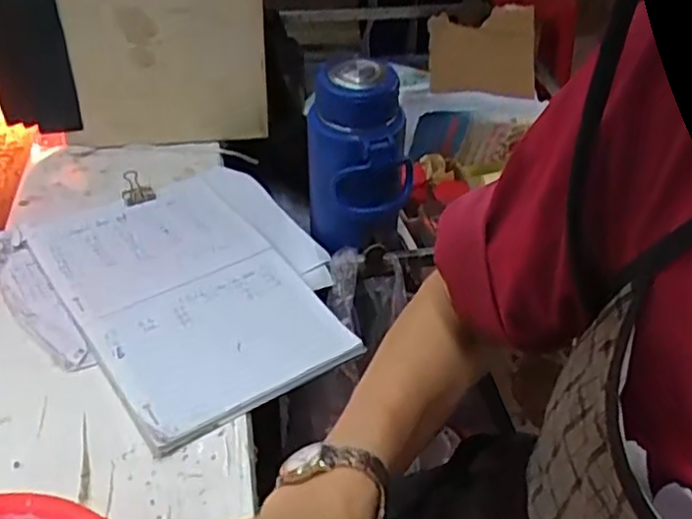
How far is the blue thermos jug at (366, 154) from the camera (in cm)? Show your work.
Edge pixels: (354, 58), (362, 249)
True size ≈ 19.2 cm
Size in the image = √((362 - 354)² + (249 - 58)²) = 191 px
Focal length ≈ 670 px
Distance = focal length · true size / size in the image = 670 · 19.2 / 191 = 67.4 cm
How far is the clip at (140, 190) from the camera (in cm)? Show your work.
Edge pixels: (133, 170), (133, 205)
True size ≈ 4.0 cm
Size in the image = 205 - 170 = 35 px
Distance = focal length · true size / size in the image = 670 · 4.0 / 35 = 76.6 cm
